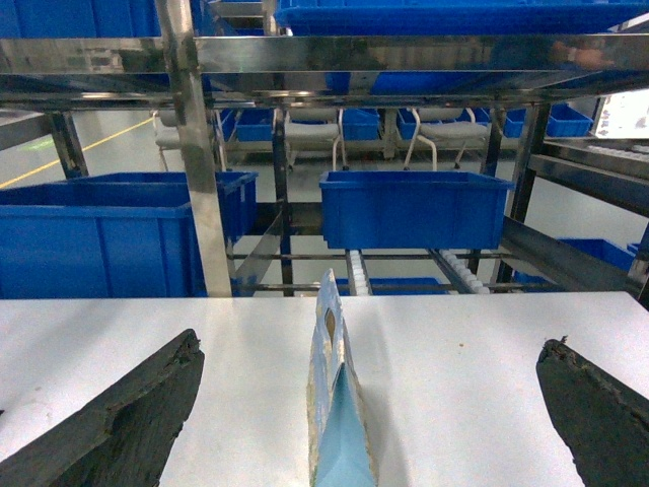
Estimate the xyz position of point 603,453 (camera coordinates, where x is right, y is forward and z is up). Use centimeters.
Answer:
(5.3, 7.9, -3.9)

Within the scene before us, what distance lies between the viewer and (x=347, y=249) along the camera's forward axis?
106.8 cm

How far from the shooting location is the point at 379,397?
0.44 m

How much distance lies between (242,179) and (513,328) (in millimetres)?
787

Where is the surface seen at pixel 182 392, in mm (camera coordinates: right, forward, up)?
(-32, 88, -30)

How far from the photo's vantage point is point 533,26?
0.47m

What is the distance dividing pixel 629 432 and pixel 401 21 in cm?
48.1

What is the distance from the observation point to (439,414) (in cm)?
42.0

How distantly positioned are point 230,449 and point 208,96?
401mm

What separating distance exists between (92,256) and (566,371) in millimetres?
727

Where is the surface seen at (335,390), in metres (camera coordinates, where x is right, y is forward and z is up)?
(0.003, 0.302, -0.102)

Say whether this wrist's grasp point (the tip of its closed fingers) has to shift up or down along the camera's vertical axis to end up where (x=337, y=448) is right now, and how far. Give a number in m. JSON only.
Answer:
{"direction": "down", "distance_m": 0.132}

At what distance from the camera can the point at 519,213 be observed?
1.28m

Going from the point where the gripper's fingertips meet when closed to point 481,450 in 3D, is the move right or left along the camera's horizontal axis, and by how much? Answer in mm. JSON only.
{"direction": "right", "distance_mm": 131}

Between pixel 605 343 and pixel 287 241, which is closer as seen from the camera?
pixel 605 343

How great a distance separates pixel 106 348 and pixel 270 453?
27.3 centimetres

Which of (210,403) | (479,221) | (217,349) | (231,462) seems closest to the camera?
(231,462)

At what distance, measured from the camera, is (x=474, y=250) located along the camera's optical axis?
1.13m

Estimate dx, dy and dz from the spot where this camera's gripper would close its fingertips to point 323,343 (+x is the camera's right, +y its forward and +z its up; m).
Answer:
(-0.016, 0.250, -0.055)

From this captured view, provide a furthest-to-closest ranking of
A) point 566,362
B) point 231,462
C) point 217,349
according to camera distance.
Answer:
1. point 217,349
2. point 231,462
3. point 566,362

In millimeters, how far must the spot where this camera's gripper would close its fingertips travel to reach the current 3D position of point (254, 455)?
339

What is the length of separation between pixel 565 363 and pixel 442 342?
1.468 feet

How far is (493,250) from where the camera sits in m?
1.15

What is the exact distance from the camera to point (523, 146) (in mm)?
1186

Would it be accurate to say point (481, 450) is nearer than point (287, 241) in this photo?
Yes

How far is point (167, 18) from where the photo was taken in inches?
17.49
